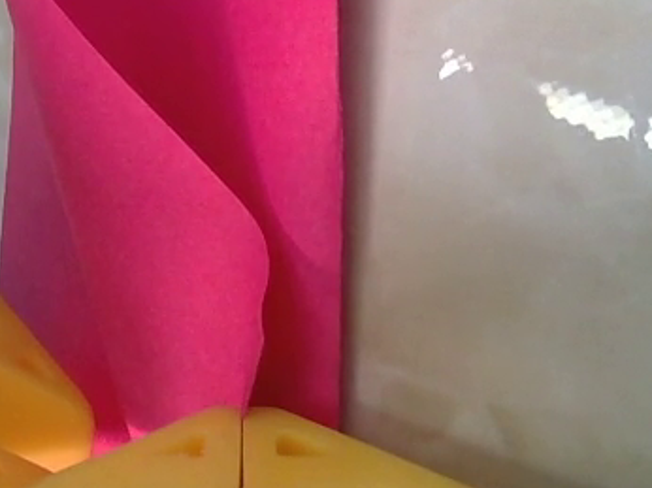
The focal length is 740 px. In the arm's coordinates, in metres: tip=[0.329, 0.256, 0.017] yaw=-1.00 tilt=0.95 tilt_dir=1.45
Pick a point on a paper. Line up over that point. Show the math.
Paper: at (185, 81)
Where the gripper would land: (294, 431)
Error right in the image ≈ -0.013 m
Error up in the image ≈ 0.049 m
Image right, in the arm's axes = (cos(yaw), sin(yaw)) = (cos(-1.00), sin(-1.00)) = (0.540, -0.841)
Image up, in the arm's axes = (-sin(yaw), cos(yaw)) = (0.841, 0.540)
Move = error right × image right + error up × image up = -0.013 × (0.540, -0.841) + 0.049 × (0.841, 0.540) = (0.034, 0.037) m
Goal = tip + move = (0.329, 0.256) + (0.034, 0.037) = (0.363, 0.293) m
Distance to move = √(0.034² + 0.037²) = 0.050 m
Lined up to begin with (within 0.02 m)? 0.050 ≥ 0.02, so no
